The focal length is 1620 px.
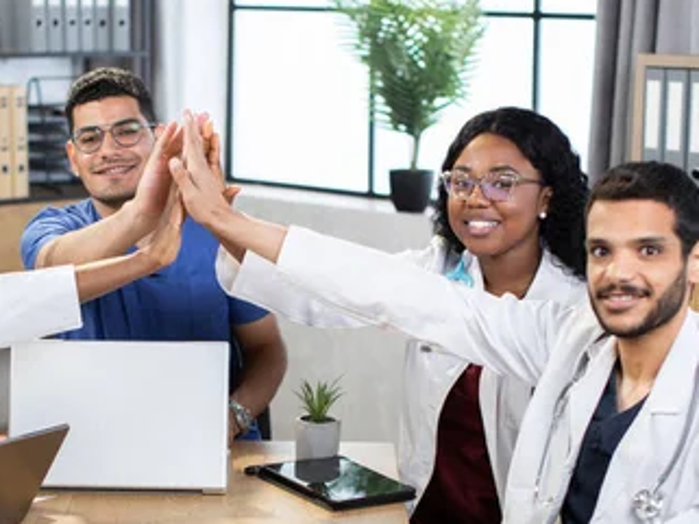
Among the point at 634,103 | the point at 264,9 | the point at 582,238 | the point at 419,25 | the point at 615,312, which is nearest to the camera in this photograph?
the point at 615,312

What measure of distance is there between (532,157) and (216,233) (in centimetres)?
62

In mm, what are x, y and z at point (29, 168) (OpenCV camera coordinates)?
(-1094, -321, 5505)

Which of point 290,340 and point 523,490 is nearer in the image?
point 523,490

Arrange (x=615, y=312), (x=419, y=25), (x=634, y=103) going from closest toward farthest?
(x=615, y=312) < (x=634, y=103) < (x=419, y=25)

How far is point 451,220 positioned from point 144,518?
0.85m

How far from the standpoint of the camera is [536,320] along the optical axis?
2.76 m

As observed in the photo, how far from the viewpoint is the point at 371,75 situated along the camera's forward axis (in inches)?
194

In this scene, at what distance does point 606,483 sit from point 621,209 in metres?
0.41

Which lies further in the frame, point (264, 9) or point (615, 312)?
point (264, 9)

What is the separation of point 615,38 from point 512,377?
1831mm

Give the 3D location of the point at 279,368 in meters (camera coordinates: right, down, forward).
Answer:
(-0.15, 0.23, 3.43)

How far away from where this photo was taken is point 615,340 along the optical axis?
255cm

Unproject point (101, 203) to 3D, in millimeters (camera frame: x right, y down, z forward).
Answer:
(-506, -120, 3291)

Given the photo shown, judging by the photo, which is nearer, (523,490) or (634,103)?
(523,490)

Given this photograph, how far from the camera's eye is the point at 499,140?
305 centimetres

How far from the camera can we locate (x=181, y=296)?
3265 millimetres

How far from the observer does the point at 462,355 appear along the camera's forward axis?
9.09ft

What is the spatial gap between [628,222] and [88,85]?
1.31 meters

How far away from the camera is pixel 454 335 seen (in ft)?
9.03

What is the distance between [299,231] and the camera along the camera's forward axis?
2810 mm

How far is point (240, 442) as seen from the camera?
10.1 feet

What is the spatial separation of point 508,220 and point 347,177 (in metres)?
2.65
